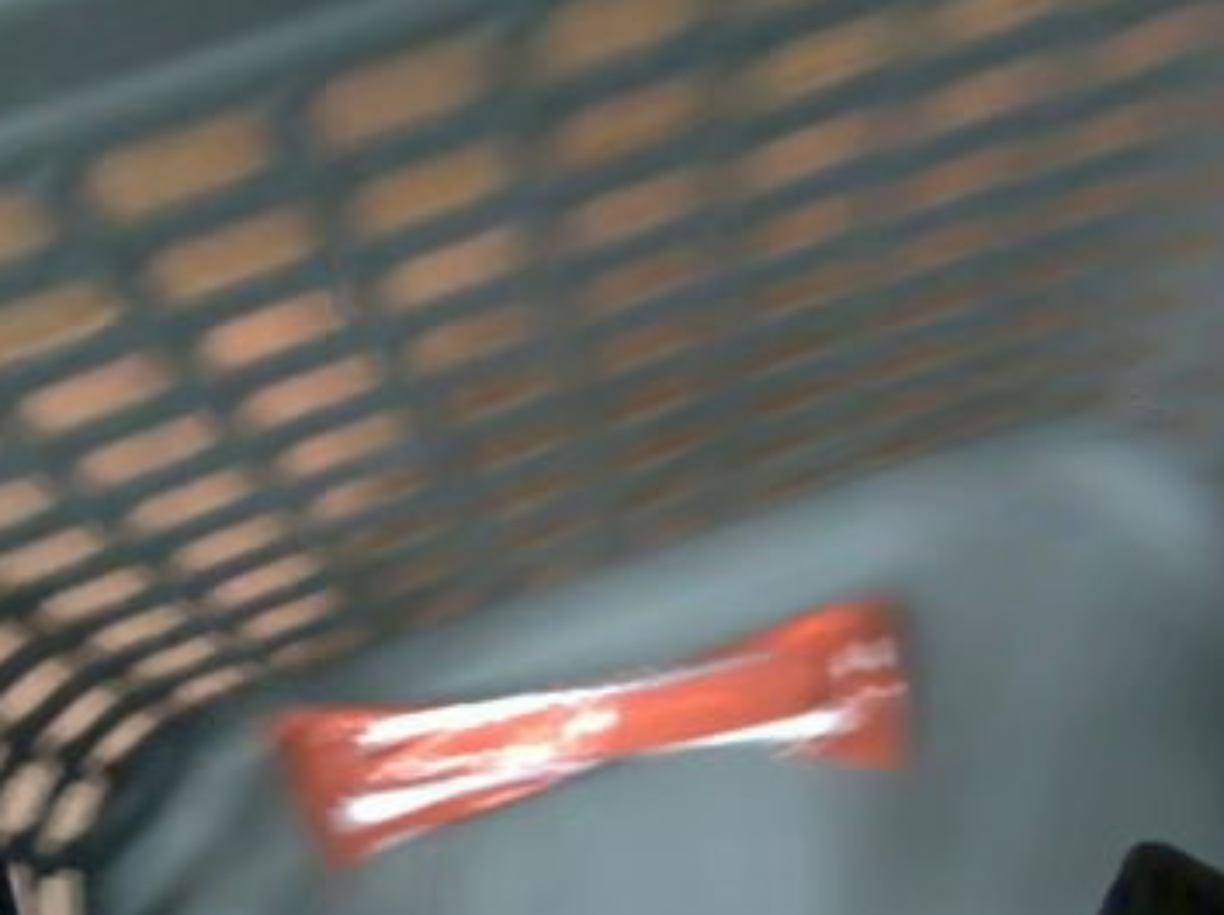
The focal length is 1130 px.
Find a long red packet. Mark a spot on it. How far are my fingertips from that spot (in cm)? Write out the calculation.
Where the fingertips would meet: at (544, 905), depth ≈ 9.5 cm
Long red packet: at (403, 767), depth ≈ 33.3 cm
Ahead = object depth - fingertip depth = 33.3 - 9.5 = 23.8 cm
Right of the fingertips ≈ -4.4 cm
Down from the fingertips ≈ 4.3 cm
Distance = √(ahead² + right² + down²) = √(23.8² + (-4.4)² + 4.3²) = 24.6 cm
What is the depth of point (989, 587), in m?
0.345
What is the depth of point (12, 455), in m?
0.217
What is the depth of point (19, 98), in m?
0.154
